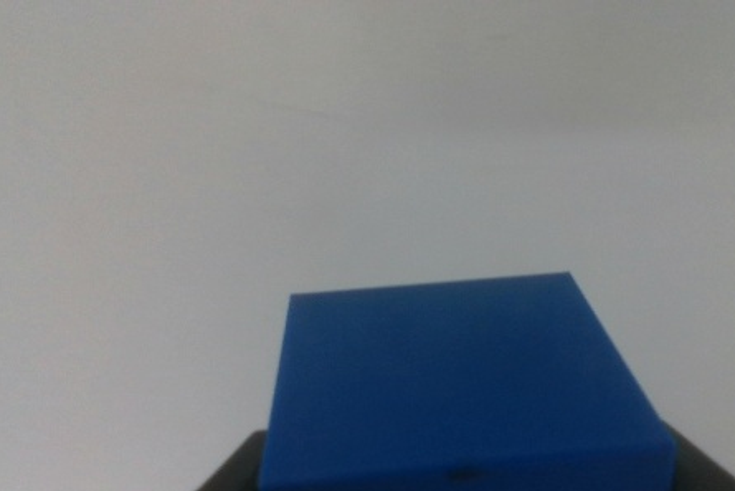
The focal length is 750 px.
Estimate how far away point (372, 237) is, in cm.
20.4
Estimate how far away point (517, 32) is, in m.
0.189
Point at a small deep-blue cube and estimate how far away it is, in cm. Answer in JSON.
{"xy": [466, 471], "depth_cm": 8.9}
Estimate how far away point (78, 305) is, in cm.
20.3
